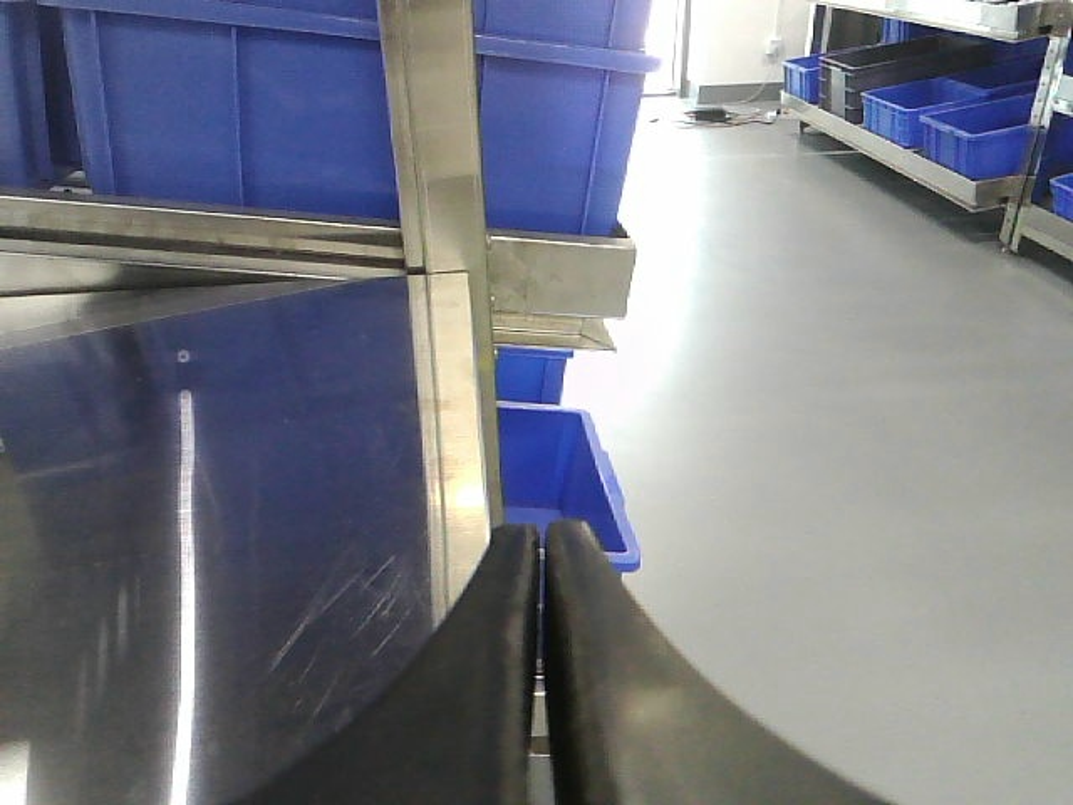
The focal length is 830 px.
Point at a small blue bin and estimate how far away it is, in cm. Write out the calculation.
Position in the image: (981, 141)
Edge pixels: (924, 153), (1031, 132)
Apparent size = √((1031 − 924)² + (153 − 132)²) = 109 px
Actual size ≈ 37.2 cm
Depth = focal length × actual size ÷ apparent size = 830 × 37.2 ÷ 109 = 283.3 cm
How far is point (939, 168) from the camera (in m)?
3.027
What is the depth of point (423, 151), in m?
0.605
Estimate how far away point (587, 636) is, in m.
0.085
